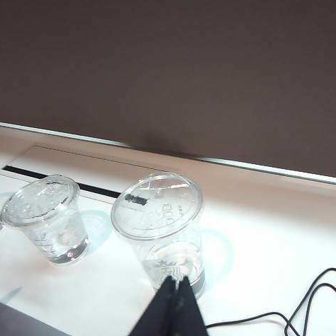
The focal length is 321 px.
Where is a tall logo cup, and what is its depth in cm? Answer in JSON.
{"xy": [160, 234], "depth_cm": 30.2}
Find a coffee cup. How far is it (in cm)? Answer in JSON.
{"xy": [48, 226], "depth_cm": 41.1}
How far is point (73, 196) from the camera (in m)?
0.427
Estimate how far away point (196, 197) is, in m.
0.335
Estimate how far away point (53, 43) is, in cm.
58.1
